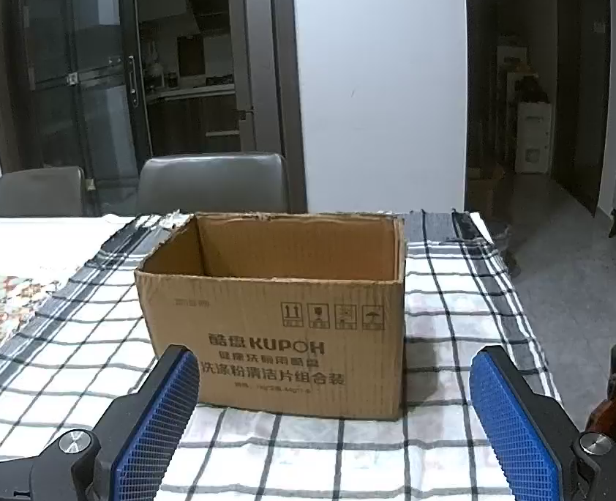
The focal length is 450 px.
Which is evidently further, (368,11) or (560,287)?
(560,287)

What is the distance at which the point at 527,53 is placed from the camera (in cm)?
326.3

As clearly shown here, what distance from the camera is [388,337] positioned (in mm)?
350

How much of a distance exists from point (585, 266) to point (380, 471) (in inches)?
82.48

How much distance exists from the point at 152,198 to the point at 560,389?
136.7cm

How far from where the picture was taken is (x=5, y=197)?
1.066 meters

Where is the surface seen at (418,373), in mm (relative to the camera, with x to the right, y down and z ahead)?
(115, 130, 452)

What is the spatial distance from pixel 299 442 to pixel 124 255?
542mm

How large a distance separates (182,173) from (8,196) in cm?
57.0

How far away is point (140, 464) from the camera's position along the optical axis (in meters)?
0.085

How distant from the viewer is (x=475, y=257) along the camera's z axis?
67.6cm

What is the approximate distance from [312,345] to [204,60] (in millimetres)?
3936

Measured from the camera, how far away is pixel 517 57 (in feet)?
10.908

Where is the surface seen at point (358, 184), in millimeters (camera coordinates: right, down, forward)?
(186, -240, 1639)

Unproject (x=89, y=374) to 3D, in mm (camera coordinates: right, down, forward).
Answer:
(-261, 149, 479)

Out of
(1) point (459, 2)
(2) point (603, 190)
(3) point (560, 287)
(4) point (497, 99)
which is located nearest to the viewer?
(1) point (459, 2)

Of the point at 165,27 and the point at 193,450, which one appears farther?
the point at 165,27

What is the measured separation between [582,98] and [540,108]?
20.54 inches

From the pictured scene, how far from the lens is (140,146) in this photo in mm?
1817

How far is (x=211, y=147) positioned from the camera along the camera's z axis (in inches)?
144.18

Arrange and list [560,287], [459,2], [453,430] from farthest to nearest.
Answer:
[560,287], [459,2], [453,430]

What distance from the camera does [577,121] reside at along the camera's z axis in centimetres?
275.5

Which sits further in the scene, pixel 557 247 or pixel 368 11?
pixel 557 247
